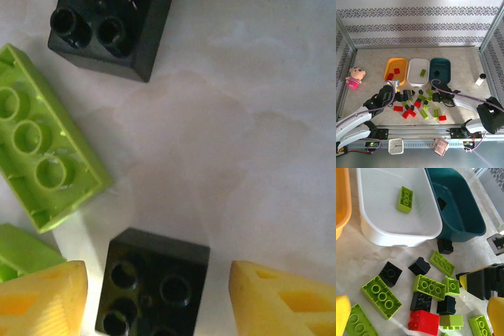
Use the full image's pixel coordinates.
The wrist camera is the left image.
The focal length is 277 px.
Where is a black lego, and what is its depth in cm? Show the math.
Pixel: (154, 287)
Edge pixels: (102, 278), (200, 295)
Apparent size = sqrt((200 - 102)^2 + (295 - 278)^2) = 99 px
Actual size ≈ 3.1 cm
Depth = focal length * actual size / apparent size = 277 * 3.1 / 99 = 8.7 cm
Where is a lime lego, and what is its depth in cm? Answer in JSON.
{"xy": [32, 139], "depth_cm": 10.4}
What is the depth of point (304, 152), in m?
0.092
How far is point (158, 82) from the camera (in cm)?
10.2
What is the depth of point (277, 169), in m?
0.094
